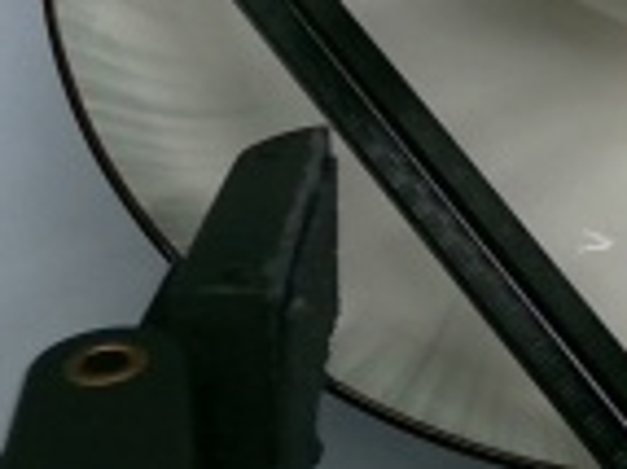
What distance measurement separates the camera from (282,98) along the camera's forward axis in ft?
0.51

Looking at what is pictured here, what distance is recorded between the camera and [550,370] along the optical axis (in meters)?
0.10

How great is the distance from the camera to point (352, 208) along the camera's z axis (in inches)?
5.64

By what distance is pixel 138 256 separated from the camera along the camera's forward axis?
159mm

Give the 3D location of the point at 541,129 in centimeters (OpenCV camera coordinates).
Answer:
(3.7, -1.7, 15.1)

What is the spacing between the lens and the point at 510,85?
15.4cm

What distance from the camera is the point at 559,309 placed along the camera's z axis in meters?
0.09

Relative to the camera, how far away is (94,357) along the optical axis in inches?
2.82

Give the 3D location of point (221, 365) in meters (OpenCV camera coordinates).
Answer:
(-0.007, 0.010, 0.074)

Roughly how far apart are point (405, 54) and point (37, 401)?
0.11 meters

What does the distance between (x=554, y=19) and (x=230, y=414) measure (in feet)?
0.36

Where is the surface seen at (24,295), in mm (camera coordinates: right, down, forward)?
(-45, 9, 158)

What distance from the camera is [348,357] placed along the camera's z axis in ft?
0.38

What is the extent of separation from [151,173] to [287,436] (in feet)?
0.21

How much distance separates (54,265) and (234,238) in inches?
3.42

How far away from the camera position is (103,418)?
0.07 metres
